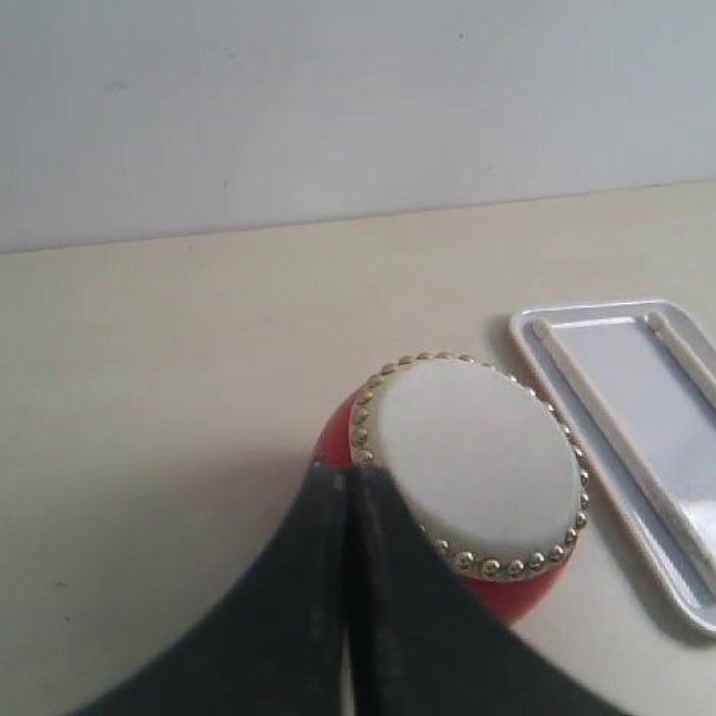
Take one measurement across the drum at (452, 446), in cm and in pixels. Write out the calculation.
Real size ≈ 12.3 cm
Endpoints: (371, 376), (571, 551)
Size in the image = sqrt((571 - 371)^2 + (551 - 376)^2) = 266 px
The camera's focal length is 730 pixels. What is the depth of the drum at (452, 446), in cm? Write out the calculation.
Distance from the camera = focal length * real size / size in the image = 730 * 12.3 / 266 = 33.8 cm
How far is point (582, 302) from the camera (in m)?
0.623
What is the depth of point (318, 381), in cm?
49.6
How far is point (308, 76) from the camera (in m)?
0.493
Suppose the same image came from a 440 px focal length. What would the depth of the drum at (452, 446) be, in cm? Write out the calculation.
Distance from the camera = focal length * real size / size in the image = 440 * 12.3 / 266 = 20.3 cm
